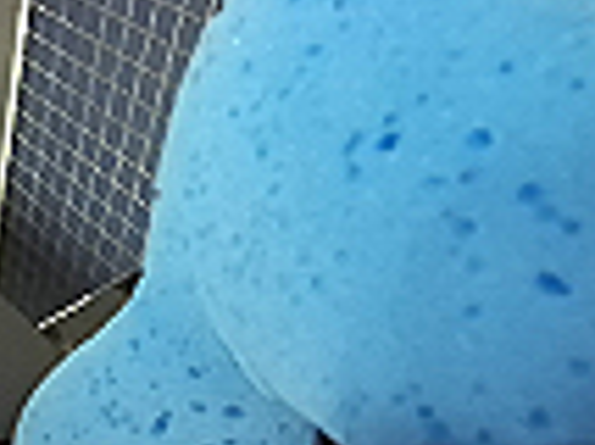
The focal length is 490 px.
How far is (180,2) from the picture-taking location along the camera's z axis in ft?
2.28

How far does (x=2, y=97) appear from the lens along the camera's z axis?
956 millimetres

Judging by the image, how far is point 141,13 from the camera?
739 millimetres

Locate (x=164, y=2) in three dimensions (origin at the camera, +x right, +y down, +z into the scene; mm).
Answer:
(-197, -324, 712)

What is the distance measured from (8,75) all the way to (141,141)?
377mm

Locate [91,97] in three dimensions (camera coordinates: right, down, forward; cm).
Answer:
(-35.8, -21.8, 83.8)

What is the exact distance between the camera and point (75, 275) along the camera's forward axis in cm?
97.6

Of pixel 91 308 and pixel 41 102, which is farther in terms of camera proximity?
pixel 41 102

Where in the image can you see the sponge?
(458, 214)

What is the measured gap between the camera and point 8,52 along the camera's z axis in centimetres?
91.8

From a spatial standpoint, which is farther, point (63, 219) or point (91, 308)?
point (63, 219)

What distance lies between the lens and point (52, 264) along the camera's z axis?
3.313 ft

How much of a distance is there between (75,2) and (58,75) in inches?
5.29

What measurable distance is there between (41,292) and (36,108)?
399 mm

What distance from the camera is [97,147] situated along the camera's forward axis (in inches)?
33.77

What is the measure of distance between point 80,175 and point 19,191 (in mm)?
222

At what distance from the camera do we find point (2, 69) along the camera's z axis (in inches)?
36.52
